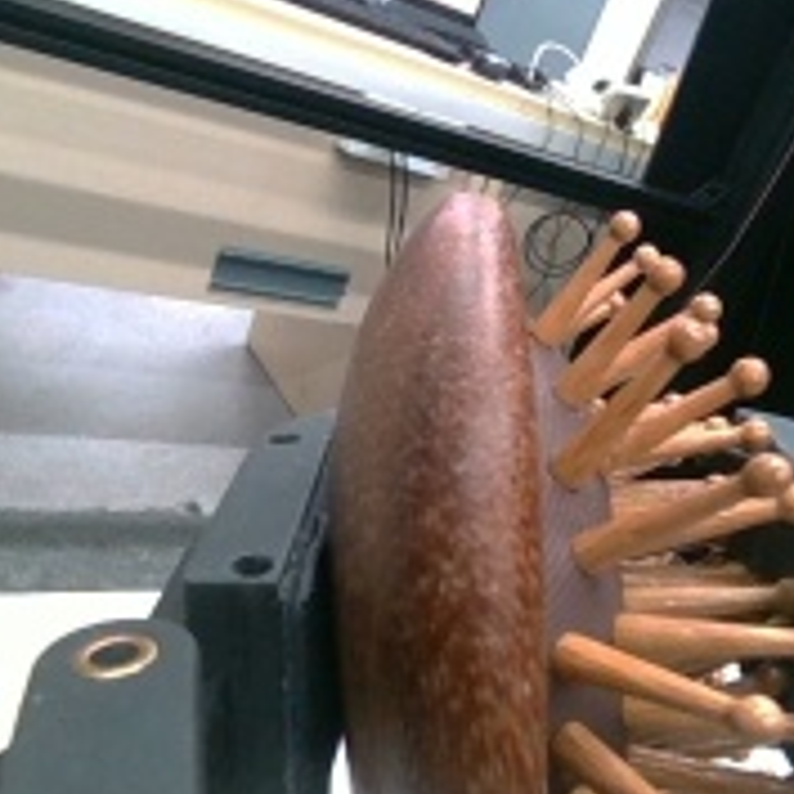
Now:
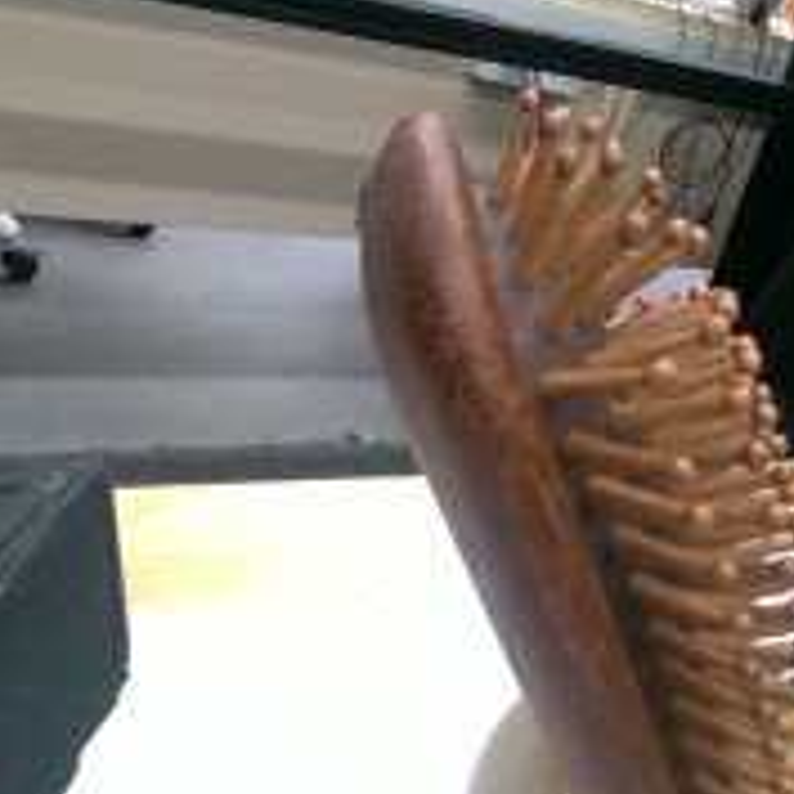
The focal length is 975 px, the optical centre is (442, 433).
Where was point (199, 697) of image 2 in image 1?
out of view
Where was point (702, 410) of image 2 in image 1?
moved
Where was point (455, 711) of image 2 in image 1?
out of view
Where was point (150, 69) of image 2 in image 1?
out of view
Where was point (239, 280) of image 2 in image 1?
[88, 333]
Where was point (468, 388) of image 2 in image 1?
moved
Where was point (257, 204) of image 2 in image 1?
[106, 258]
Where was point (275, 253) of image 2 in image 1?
[130, 307]
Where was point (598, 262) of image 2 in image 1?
moved
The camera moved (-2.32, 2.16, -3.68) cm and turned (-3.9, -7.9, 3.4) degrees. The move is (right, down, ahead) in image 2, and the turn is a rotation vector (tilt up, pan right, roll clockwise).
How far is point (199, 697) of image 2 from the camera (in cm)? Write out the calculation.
Same point in image 1: out of view, so can't triangulate
Depth ~ 29.7 cm
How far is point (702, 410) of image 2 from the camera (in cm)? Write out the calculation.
Same point in image 1: it moved, so can't triangulate
Depth ~ 10.2 cm
